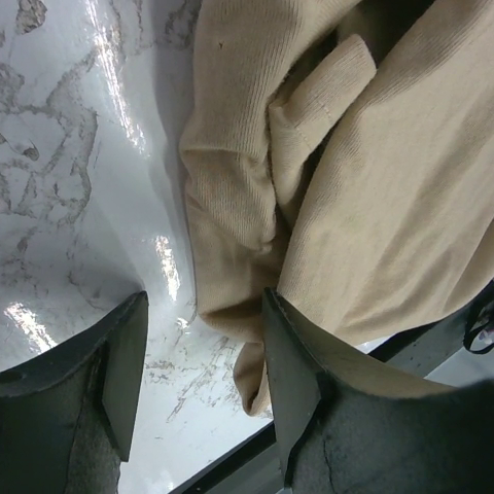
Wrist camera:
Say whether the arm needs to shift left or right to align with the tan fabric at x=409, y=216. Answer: right
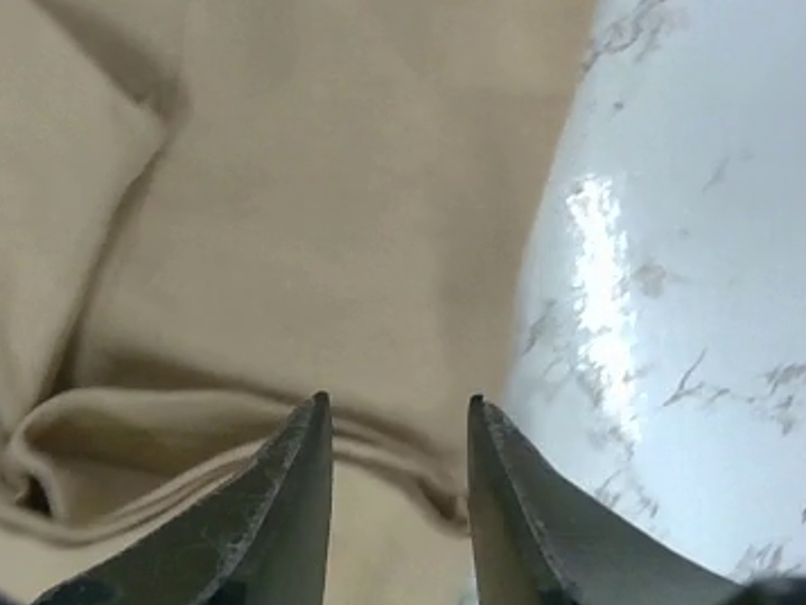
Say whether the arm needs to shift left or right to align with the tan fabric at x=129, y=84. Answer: left
